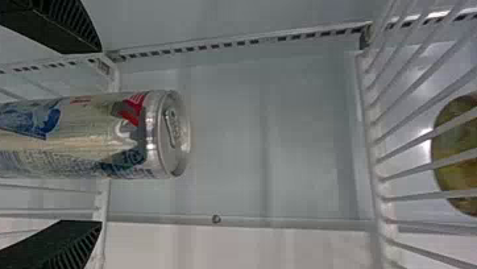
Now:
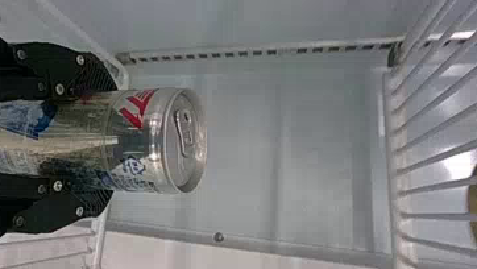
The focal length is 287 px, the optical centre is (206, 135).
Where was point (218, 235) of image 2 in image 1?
[215, 217]
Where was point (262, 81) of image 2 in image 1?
[246, 70]
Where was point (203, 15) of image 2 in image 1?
[188, 9]
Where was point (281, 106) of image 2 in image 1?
[265, 92]
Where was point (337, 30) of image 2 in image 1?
[312, 18]
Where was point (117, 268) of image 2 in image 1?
[121, 256]
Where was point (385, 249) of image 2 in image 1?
[368, 214]
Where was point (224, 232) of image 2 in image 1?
[220, 214]
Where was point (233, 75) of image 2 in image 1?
[219, 66]
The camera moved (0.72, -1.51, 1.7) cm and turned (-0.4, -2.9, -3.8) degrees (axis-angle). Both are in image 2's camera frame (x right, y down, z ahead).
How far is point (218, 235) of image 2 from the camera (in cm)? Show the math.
Same point in image 1: (215, 217)
Lens distortion: small
Without the rotation = (215, 217) rotated by (0.4, 2.9, 3.8) degrees = (224, 216)
Parallax in y = 216 - 235 = -19 px
Pixels from centre = 216 - 135 = 81 px
Depth = (focal length · move down - pixels from centre · move ahead) / parallax = (287 · (-1.51) - 81 · 1.7) / (-19) = (-433.37 - 137.7) / (-19) = -571.07 / (-19) = 30.1 cm
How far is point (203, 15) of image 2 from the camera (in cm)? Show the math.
Same point in image 1: (188, 9)
Lens distortion: small
Without the rotation = (188, 9) rotated by (0.4, 2.9, 3.8) degrees = (211, 6)
Parallax in y = 6 - 15 = -9 px, too small to triangulate
Depth by eye ≈ 24.0 cm
